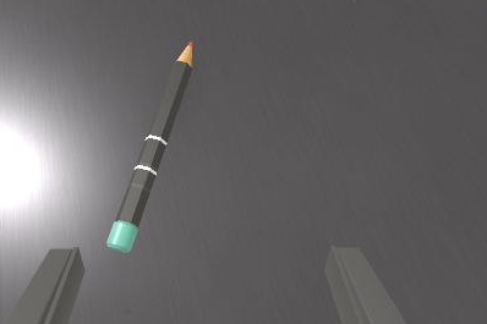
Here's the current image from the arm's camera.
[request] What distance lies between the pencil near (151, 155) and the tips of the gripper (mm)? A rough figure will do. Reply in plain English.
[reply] Around 44 millimeters to the pencil near (151, 155).
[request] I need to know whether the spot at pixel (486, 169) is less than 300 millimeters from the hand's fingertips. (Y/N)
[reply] Y
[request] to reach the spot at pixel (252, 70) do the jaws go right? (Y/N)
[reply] Y
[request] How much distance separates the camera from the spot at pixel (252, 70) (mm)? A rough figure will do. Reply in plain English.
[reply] 158 millimeters or so.
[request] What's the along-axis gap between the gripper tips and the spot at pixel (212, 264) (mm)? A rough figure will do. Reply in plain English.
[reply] Something like 11 millimeters.
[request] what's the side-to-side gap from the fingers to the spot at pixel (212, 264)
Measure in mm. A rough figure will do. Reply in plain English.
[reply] Maybe 2 millimeters to the right.
